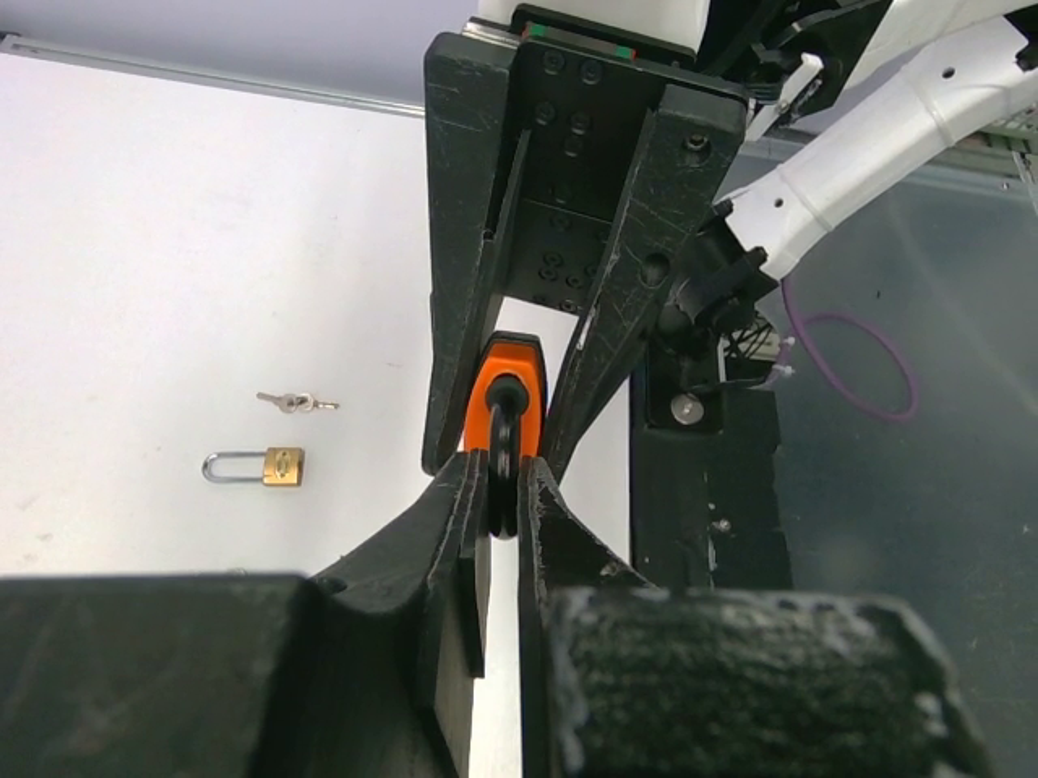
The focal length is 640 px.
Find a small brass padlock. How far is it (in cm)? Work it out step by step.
Position in the image: (283, 462)
Edges: (203, 466), (302, 466)
Span in the image = 302 - 203 = 99 px
True span ≈ 7.8 cm
Distance = focal length * true span / span in the image = 640 * 7.8 / 99 = 50.4 cm
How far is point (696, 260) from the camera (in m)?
0.484
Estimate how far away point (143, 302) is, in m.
0.548
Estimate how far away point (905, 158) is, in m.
0.411
